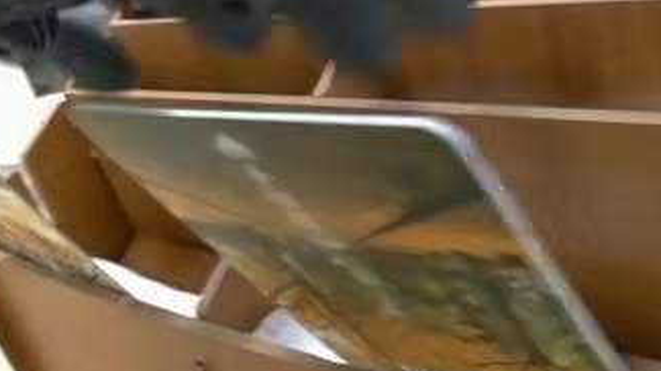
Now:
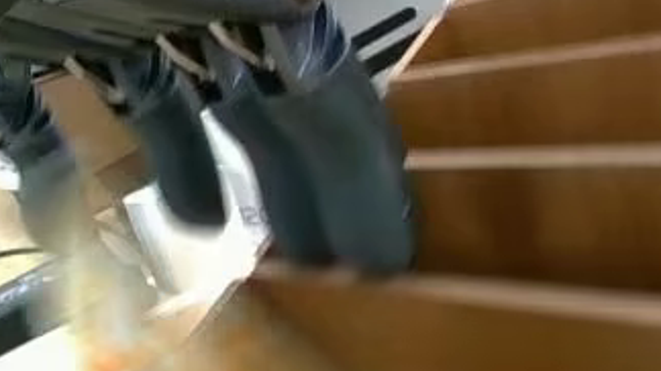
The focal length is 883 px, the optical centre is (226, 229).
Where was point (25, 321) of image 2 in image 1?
out of view
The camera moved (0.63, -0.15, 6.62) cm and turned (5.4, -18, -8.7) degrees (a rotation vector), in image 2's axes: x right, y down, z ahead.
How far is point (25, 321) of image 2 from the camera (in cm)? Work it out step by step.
Same point in image 1: out of view, so can't triangulate
Depth ≈ 44.3 cm
